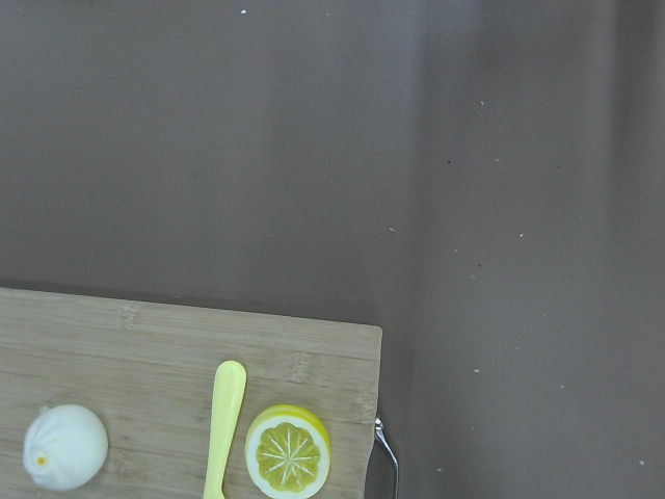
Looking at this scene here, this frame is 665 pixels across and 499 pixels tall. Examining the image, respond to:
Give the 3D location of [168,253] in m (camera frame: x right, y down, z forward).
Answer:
(-0.127, 0.004, 0.369)

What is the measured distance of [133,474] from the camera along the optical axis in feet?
1.185

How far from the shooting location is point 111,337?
1.189 feet

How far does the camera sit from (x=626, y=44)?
306mm

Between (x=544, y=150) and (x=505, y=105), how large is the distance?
1.56 inches

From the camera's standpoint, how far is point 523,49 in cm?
31.8

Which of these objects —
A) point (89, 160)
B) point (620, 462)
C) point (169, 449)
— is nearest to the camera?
point (620, 462)

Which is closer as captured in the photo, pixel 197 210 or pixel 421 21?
pixel 421 21

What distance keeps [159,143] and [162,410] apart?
0.656 feet

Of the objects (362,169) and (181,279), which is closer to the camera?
(362,169)

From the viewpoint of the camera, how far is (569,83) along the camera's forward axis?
313 millimetres

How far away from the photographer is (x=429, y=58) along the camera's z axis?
1.079ft

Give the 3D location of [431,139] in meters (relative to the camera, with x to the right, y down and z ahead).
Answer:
(0.067, -0.074, 0.331)

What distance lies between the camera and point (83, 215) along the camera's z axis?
0.381 meters

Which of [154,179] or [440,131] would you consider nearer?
[440,131]

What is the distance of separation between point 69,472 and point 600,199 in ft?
1.347

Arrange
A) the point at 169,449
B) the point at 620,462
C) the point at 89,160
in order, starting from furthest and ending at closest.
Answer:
the point at 89,160 → the point at 169,449 → the point at 620,462

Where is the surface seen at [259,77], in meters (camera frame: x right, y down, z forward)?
(-0.054, -0.125, 0.351)

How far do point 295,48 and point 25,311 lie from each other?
0.953ft

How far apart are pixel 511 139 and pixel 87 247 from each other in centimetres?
32.8

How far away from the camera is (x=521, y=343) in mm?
324

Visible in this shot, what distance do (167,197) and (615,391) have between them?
0.343 metres

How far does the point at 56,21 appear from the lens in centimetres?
37.9
